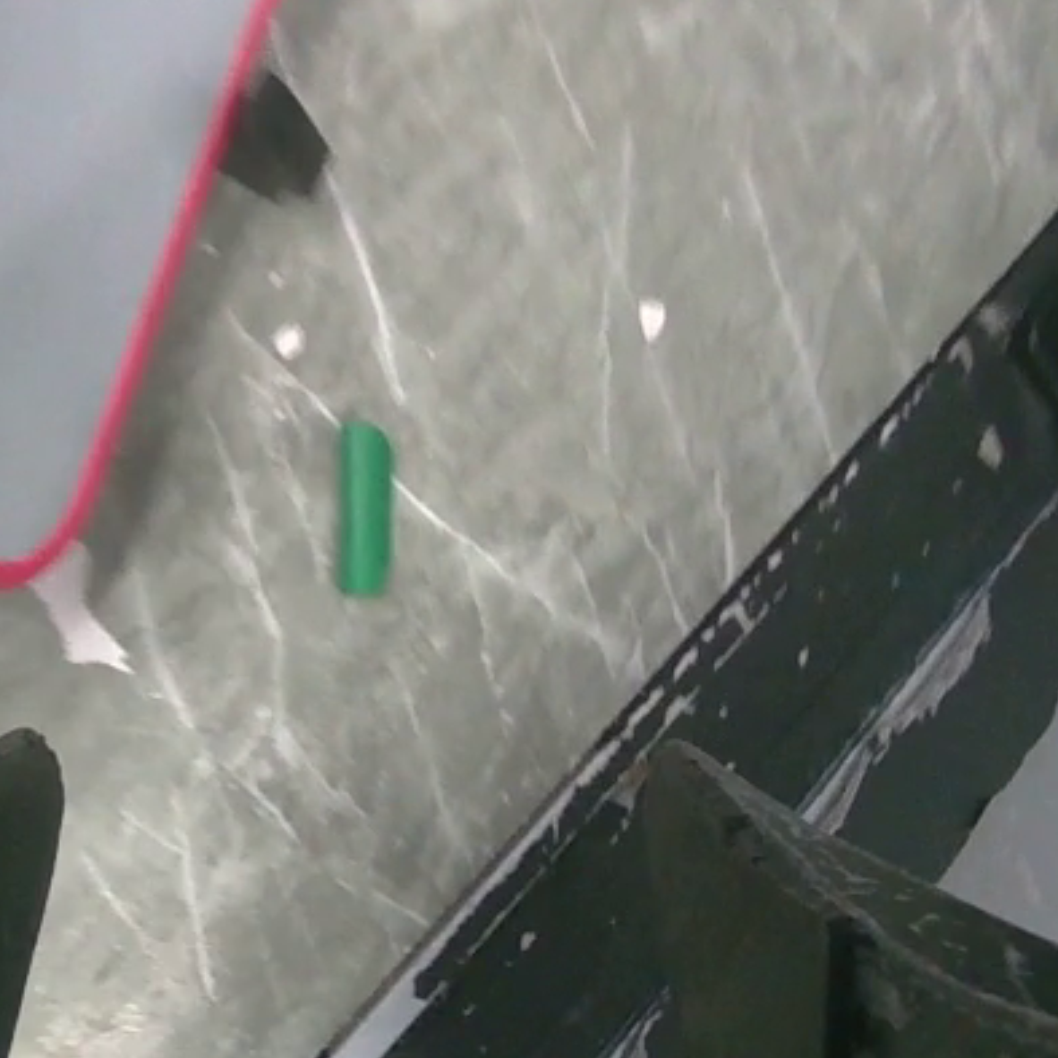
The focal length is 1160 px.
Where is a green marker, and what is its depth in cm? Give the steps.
Position in the image: (363, 449)
Endpoints: (363, 422), (363, 594)
Size in pixels = 594 - 422 = 172 px
Actual size ≈ 4.2 cm
Distance from the camera = focal length × actual size / size in pixels = 1160 × 4.2 / 172 = 28.3 cm
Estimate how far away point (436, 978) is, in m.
0.298
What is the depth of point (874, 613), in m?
0.352
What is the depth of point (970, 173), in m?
0.368
